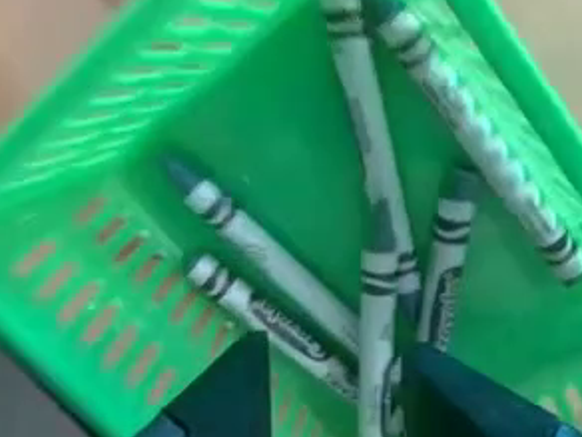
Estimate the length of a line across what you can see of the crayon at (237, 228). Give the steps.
True size ~ 7.1 cm
Edges: (164, 160), (355, 338)
Size in the image = sqrt((355 - 164)**2 + (338 - 160)**2) = 261 px
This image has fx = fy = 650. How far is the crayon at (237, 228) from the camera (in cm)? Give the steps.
Distance from the camera = focal length * true size / size in the image = 650 * 7.1 / 261 = 17.7 cm
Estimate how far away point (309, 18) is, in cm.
15.3
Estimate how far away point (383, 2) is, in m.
0.14
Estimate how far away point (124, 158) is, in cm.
17.3
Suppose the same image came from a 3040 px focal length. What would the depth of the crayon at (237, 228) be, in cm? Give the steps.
Distance from the camera = focal length * true size / size in the image = 3040 * 7.1 / 261 = 82.7 cm
